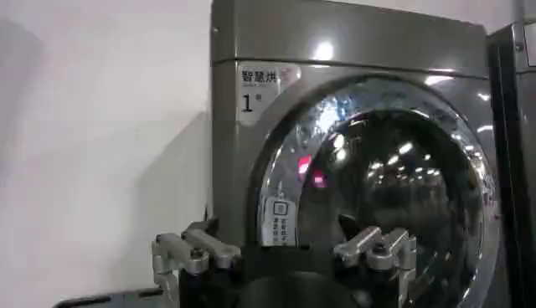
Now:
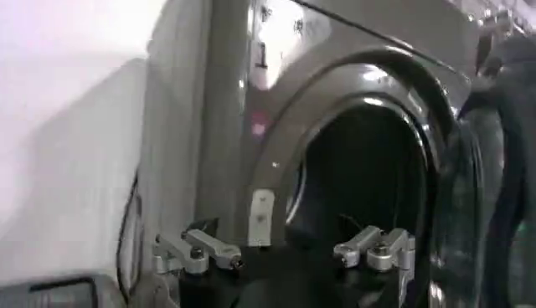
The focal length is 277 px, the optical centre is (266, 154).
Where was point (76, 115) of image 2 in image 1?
[163, 163]
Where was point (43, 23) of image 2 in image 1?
[139, 102]
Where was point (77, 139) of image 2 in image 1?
[164, 181]
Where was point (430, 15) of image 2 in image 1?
[411, 34]
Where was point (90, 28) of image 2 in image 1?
[168, 98]
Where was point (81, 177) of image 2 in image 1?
[169, 209]
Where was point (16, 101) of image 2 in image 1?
[126, 158]
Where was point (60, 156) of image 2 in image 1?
[154, 194]
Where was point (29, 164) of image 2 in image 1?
[135, 202]
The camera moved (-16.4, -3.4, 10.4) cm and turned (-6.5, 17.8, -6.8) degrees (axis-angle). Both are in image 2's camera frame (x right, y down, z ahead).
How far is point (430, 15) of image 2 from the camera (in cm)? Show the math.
In image 1: (411, 34)
Lens distortion: small
Corrected for the turn = (411, 34) rotated by (6.5, -17.8, 6.8) degrees = (332, 23)
Parallax in x = 332 - 430 = -98 px
Pixels from centre = 332 - 266 = 66 px
Depth = (focal length * move right - pixels from centre * move ahead) / parallax = (277 * (-16.4) - 66 * 10.4) / (-98) = (-4542.8 - 686.4) / (-98) = -5229.2 / (-98) = 53.4 cm
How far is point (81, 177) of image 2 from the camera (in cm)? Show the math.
In image 1: (169, 209)
Lens distortion: small
Corrected for the turn = (169, 209) rotated by (6.5, -17.8, 6.8) degrees = (54, 164)
Parallax in x = 54 - 81 = -27 px
Pixels from centre = 54 - 266 = -212 px
Depth = (focal length * move right - pixels from centre * move ahead) / parallax = (277 * (-16.4) - (-212) * 10.4) / (-27) = (-4542.8 - (-2204.8)) / (-27) = -2338 / (-27) = 86.6 cm
